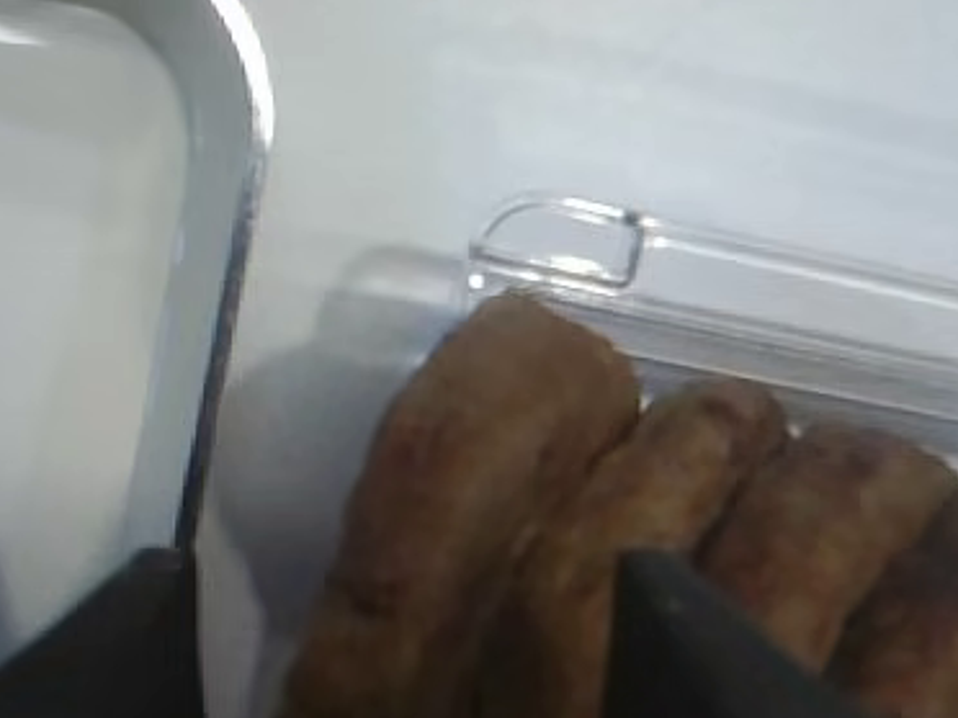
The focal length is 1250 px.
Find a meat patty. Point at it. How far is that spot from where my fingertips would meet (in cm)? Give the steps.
Where the fingertips would meet: at (409, 643), depth ≈ 12.2 cm
Meat patty: at (822, 521), depth ≈ 15.6 cm
Ahead = object depth - fingertip depth = 15.6 - 12.2 = 3.4 cm
Right of the fingertips ≈ 5.1 cm
Down from the fingertips ≈ -0.8 cm
Distance = √(ahead² + right² + down²) = √(3.4² + 5.1² + (-0.8)²) = 6.2 cm
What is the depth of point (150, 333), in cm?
19.6
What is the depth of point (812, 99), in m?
0.211
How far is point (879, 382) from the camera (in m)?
0.217
